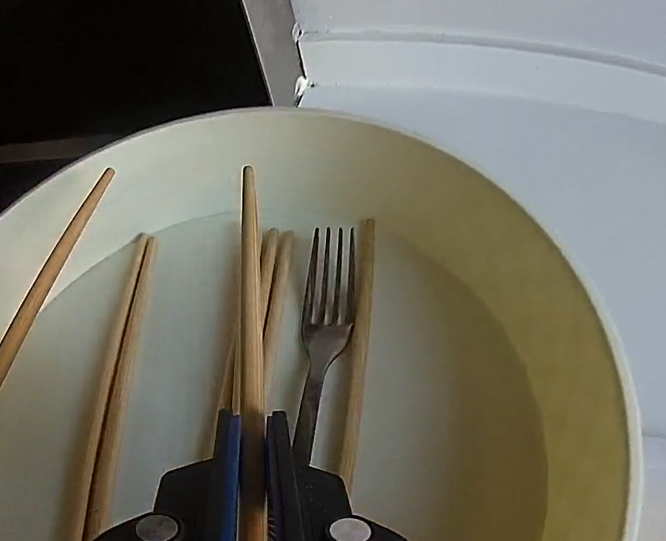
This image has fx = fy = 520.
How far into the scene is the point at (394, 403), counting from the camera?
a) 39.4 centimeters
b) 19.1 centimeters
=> b
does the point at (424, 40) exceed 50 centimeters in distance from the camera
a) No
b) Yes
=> a
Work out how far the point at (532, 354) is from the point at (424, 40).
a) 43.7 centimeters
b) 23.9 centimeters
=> b
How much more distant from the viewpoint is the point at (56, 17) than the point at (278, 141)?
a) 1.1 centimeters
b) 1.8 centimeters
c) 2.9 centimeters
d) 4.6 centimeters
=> d
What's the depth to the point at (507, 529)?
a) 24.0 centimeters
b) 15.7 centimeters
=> b
